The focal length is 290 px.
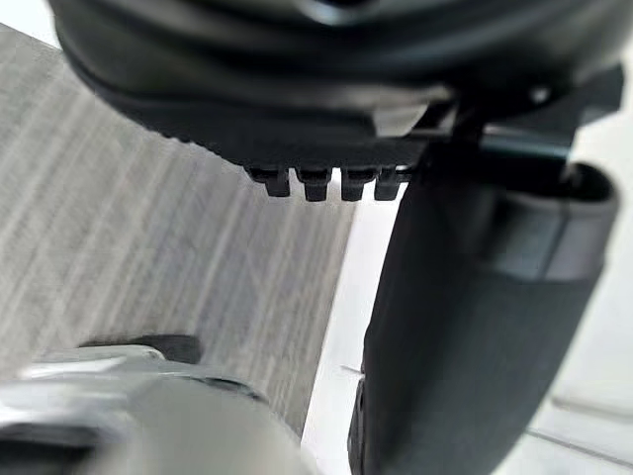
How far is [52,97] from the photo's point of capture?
0.520 meters

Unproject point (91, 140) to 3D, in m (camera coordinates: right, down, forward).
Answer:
(-0.434, -0.202, 0.537)

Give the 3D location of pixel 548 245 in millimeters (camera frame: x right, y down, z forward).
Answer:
(32, -1, 43)

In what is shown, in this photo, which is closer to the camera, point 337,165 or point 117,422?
point 337,165

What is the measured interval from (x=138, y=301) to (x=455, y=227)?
61.5cm

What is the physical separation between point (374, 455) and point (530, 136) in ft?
0.243

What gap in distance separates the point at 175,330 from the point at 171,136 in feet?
1.876

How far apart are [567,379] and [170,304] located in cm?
58.1

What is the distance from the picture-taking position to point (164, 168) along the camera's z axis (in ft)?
1.906

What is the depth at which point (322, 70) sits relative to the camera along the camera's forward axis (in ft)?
0.145

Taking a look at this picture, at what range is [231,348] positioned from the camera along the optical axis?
588mm

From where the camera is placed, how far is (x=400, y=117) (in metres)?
0.052

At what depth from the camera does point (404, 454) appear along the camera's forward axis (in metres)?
0.063

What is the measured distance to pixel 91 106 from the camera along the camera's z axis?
54.4cm

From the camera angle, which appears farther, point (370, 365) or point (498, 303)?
point (370, 365)

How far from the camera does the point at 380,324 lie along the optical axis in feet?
0.218

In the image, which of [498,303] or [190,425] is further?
[190,425]

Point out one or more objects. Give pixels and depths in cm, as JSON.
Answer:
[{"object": "grey striped floor", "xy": [148, 229], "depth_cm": 55.6}]
